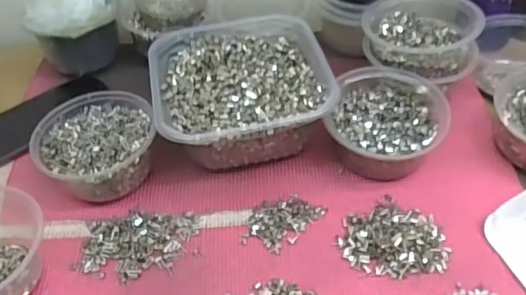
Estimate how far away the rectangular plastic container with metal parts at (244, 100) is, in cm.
54.5
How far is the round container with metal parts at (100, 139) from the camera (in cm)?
51.3
